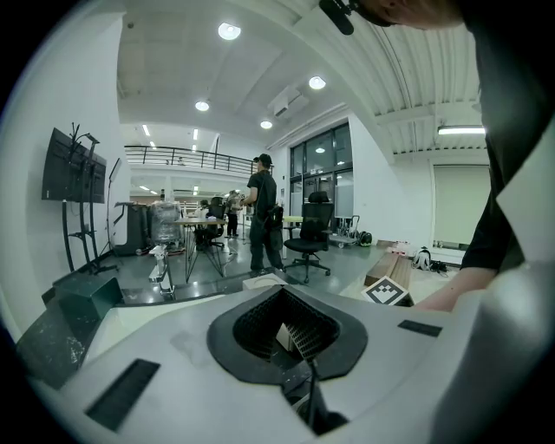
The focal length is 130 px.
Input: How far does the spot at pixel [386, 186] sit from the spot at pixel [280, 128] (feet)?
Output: 17.2 ft
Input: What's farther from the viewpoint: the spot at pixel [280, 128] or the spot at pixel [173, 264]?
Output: The spot at pixel [280, 128]
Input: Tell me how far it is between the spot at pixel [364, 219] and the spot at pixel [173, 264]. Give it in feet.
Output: 15.0 ft
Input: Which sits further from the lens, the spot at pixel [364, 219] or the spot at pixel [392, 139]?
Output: The spot at pixel [364, 219]
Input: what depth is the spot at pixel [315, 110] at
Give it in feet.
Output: 13.1 ft
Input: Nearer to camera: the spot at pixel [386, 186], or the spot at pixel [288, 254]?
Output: The spot at pixel [288, 254]
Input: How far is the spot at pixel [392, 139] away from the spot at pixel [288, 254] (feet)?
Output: 10.9 ft
